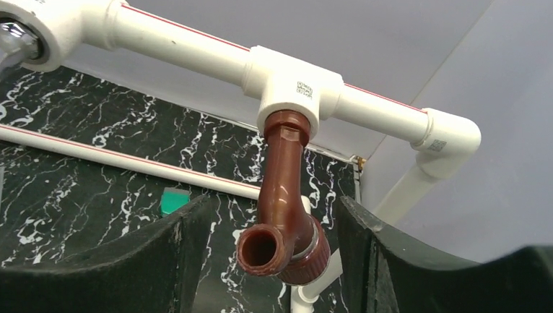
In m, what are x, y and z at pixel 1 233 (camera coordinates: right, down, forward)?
(-0.378, 0.105, 0.438)

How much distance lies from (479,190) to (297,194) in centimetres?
36.2

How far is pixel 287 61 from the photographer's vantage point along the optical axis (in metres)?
0.201

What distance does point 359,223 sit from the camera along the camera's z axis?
0.103 metres

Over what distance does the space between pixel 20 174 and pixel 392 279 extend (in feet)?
2.002

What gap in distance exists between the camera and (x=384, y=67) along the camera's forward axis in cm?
63.8

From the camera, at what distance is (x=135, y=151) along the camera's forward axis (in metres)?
0.603

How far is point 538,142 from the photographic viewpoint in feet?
1.119

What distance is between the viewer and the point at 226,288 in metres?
0.480

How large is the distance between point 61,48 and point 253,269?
0.151m

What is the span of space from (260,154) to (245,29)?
10.22 inches

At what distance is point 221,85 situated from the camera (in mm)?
712

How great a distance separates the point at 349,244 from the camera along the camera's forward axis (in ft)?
0.361

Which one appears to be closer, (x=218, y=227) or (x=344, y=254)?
(x=344, y=254)

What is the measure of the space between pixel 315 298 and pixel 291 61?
39.1cm

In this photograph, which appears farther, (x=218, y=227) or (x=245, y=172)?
(x=245, y=172)

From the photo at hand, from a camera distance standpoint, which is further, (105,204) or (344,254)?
(105,204)

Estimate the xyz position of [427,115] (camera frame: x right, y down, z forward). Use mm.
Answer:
(110, -30, 225)

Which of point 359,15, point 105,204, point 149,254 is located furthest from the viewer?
point 359,15

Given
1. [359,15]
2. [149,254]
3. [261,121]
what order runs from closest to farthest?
[149,254], [261,121], [359,15]

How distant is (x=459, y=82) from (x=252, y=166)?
1.389 feet

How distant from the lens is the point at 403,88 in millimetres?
663

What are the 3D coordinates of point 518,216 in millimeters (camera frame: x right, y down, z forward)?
(272, 67, 336)
